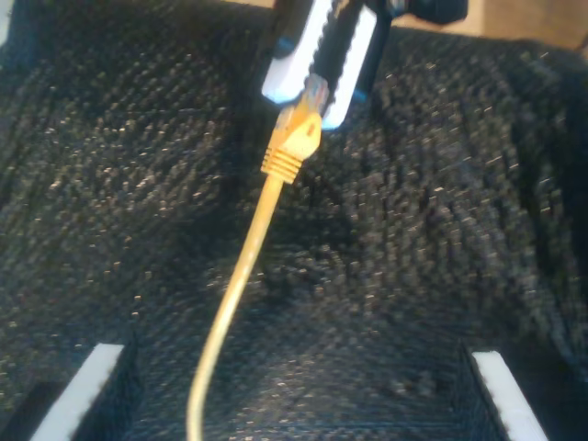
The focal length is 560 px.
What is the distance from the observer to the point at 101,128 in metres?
0.472

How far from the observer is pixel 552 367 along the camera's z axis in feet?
1.565

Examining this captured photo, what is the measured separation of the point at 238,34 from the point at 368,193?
0.604 ft

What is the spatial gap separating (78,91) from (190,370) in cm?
25.1

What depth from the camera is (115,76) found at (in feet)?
1.583

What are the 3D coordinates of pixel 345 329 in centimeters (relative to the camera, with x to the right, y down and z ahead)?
(3.7, 9.2, 46.2)

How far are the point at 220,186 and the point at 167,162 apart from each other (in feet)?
0.161

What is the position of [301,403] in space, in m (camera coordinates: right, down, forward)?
(0.001, 0.147, 0.446)

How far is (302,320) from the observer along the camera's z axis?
459 mm

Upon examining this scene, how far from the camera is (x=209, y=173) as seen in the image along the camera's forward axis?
18.67 inches

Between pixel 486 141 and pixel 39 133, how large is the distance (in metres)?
0.386

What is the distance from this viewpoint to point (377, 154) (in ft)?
1.622

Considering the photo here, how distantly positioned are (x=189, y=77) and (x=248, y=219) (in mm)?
135

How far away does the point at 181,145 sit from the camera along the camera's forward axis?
1.564 ft

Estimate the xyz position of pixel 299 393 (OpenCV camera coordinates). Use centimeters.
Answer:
(-0.1, 14.0, 44.7)

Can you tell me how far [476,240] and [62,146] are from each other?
359mm

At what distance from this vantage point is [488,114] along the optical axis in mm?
517

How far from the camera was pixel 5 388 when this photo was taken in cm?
42.2
